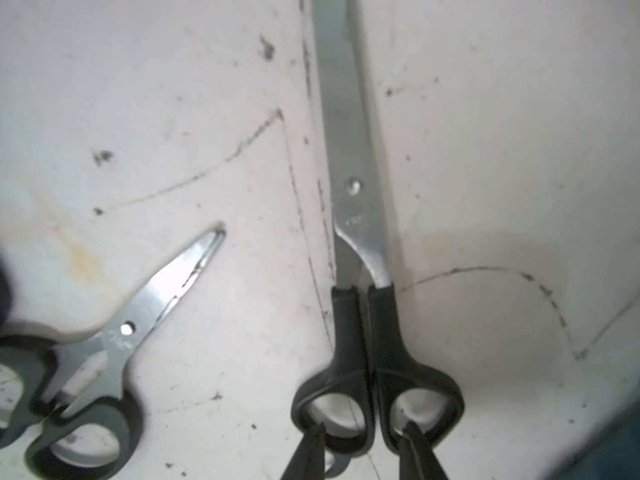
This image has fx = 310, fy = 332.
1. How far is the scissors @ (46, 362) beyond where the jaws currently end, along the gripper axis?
0.007 m
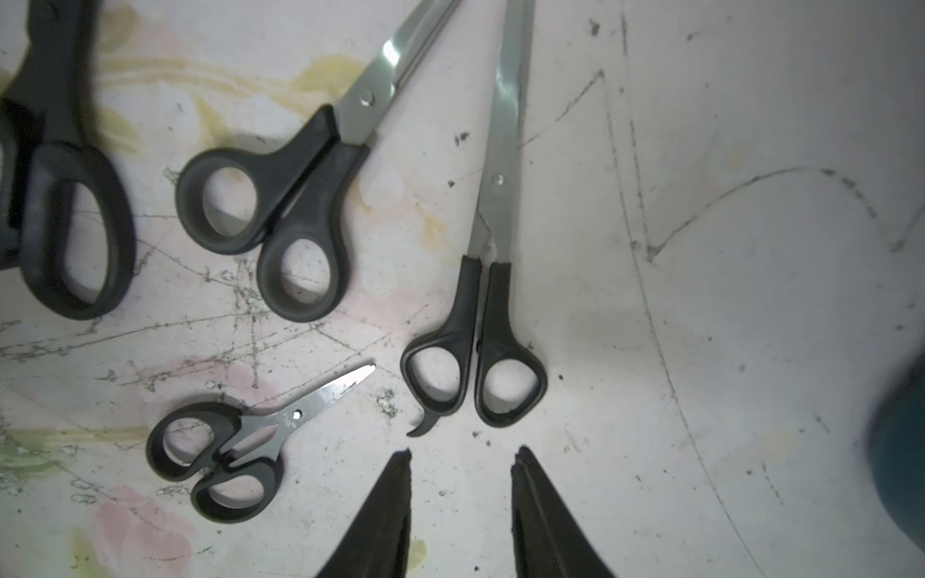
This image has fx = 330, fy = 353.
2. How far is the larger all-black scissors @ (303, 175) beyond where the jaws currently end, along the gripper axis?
0.046 m
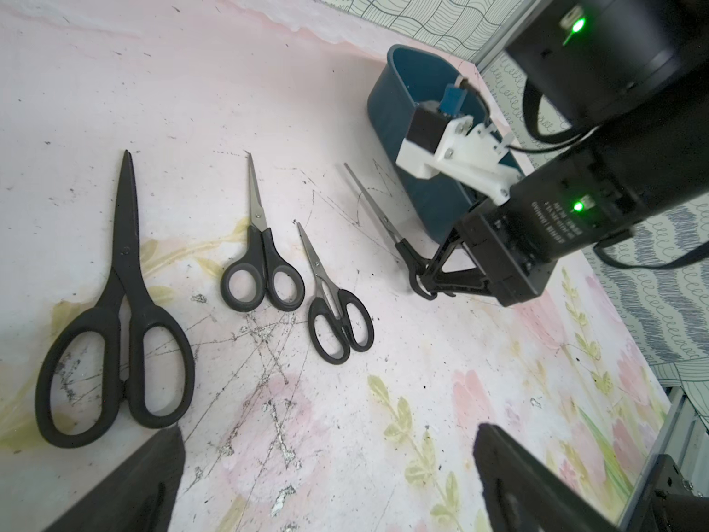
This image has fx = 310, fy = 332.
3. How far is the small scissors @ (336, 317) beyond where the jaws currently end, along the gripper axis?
0.149 m
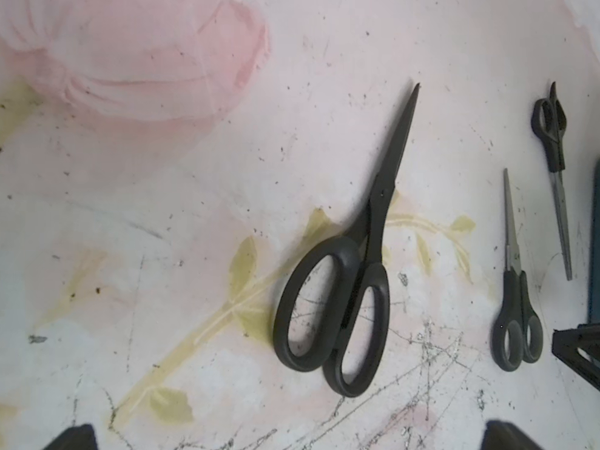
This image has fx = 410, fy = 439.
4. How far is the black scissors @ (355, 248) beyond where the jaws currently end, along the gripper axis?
0.117 m
